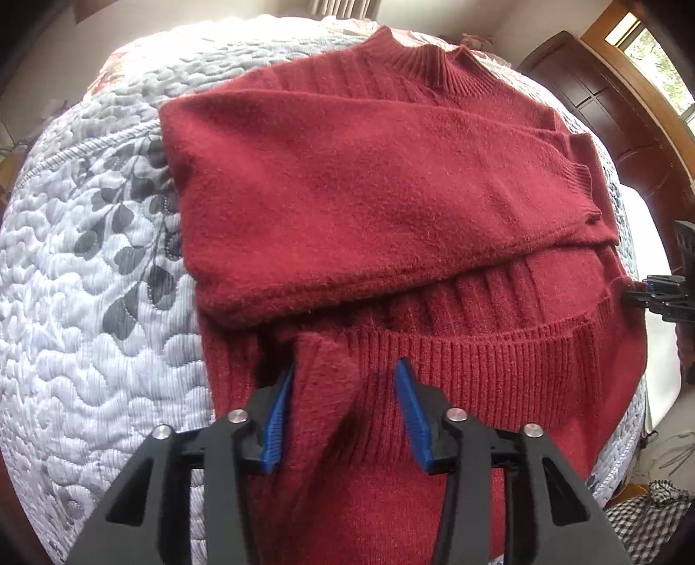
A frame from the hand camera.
So how far is pixel x=305, y=260 from the red sweater located at x=391, y=195 in mm? Tell me briefly. -> Around 59 millimeters, point to point.
is the ribbed hem located at x=478, y=360 further away than 56 millimeters from cam -> yes
More than 80 millimeters between the camera and the red sweater located at x=391, y=195? -> yes
Range to pixel x=334, y=296 in mm? Tell me briefly. -> About 110 millimeters.
Between pixel x=241, y=350 and pixel x=551, y=156, what's closest to the camera? Tell me briefly. -> The nearer one is pixel x=241, y=350.
